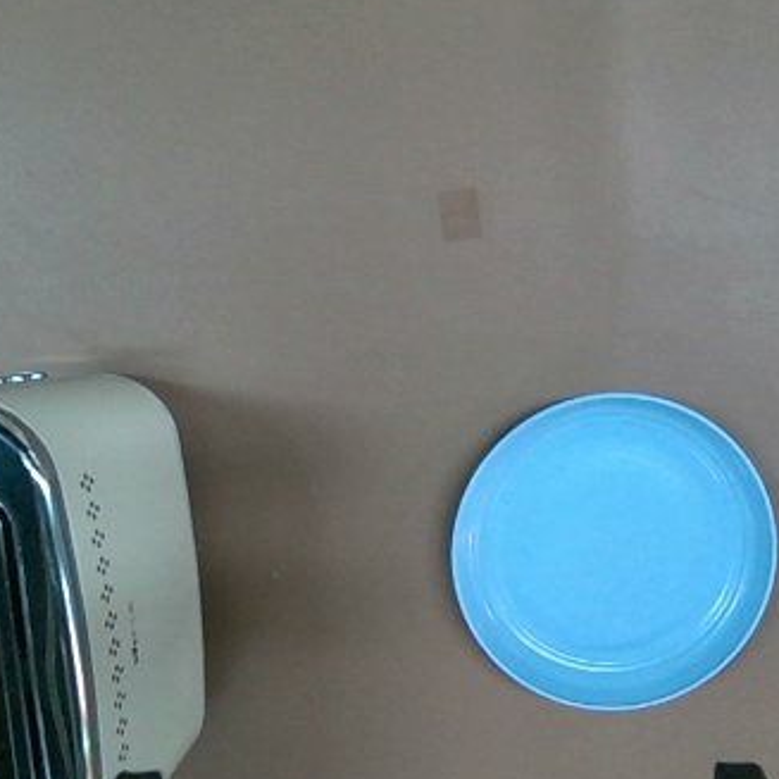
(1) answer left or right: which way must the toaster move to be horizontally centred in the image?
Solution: Right.
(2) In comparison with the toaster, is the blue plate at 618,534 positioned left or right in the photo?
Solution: Right.
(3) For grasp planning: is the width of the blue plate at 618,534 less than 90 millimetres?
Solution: No.
